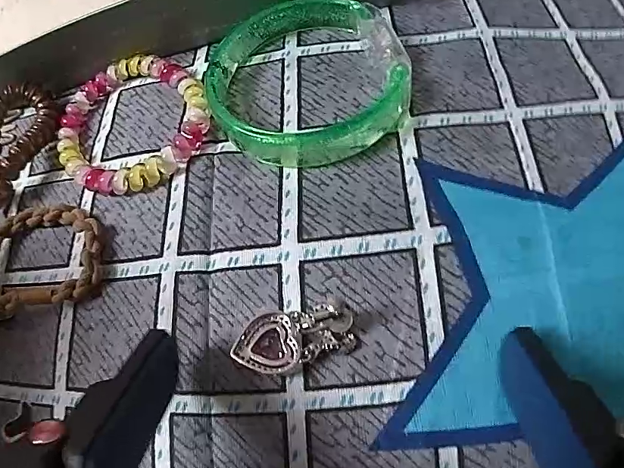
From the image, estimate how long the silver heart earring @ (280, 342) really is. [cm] 3.5
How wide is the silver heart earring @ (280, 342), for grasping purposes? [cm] 1.7
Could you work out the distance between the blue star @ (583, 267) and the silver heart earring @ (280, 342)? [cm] 9.2
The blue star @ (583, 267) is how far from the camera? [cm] 12.6
